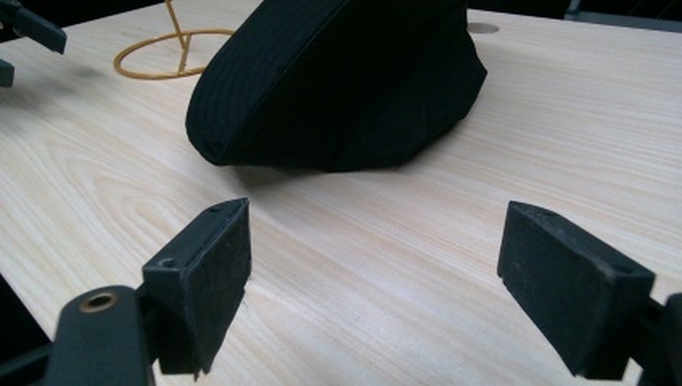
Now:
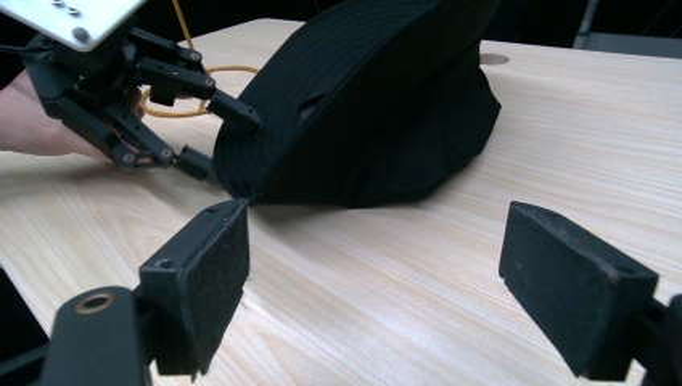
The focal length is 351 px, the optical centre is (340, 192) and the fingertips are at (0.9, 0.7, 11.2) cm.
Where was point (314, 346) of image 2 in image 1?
[304, 306]
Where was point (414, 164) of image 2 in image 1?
[399, 125]
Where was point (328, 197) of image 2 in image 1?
[307, 159]
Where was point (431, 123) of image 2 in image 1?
[417, 82]
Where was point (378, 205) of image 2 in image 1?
[360, 168]
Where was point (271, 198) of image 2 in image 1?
[244, 159]
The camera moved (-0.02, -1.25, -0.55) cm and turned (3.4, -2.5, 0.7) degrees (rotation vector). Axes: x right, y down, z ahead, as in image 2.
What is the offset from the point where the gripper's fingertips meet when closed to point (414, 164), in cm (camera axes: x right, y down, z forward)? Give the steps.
In image 1: (399, 125)
Lens distortion: small
Without the rotation = (399, 125) rotated by (-3.4, 2.5, -0.7) degrees = (414, 145)
Shift in y = 145 - 164 = -19 px
Pixels from centre = 145 - 192 = -47 px
Depth = (focal length * move down - pixels from centre * move ahead) / shift = (351 * (-1.25) - (-47) * (-0.55)) / (-19) = (-438.75 - 25.85) / (-19) = -464.6 / (-19) = 24.5 cm
Right of the camera = (x - centre x) * depth / focal length = (414 - 340) * 24.5 / 351 = 5.2 cm
Down from the camera = (y - centre y) * depth / focal length = (164 - 192) * 24.5 / 351 = -2.0 cm
From the fingertips = (right, down, depth) - fingertips = (5.2, -2.0, 24.5) - (0.9, 0.7, 11.2) = (4.3, -2.7, 13.3) cm
Between the fingers? no
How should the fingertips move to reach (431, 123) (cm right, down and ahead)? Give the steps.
In image 1: (417, 82)
Lens distortion: small
Without the rotation = (417, 82) rotated by (-3.4, 2.5, -0.7) degrees = (431, 102)
Shift in y = 102 - 123 = -21 px
Pixels from centre = 102 - 192 = -90 px
Depth = (focal length * move down - pixels from centre * move ahead) / shift = (351 * (-1.25) - (-90) * (-0.55)) / (-21) = (-438.75 - 49.5) / (-21) = -488.25 / (-21) = 23.2 cm
Right of the camera = (x - centre x) * depth / focal length = (431 - 340) * 23.2 / 351 = 6.0 cm
Down from the camera = (y - centre y) * depth / focal length = (123 - 192) * 23.2 / 351 = -4.6 cm
From the fingertips = (right, down, depth) - fingertips = (6.0, -4.6, 23.2) - (0.9, 0.7, 11.2) = (5.1, -5.3, 12.0) cm
Between the fingers? no
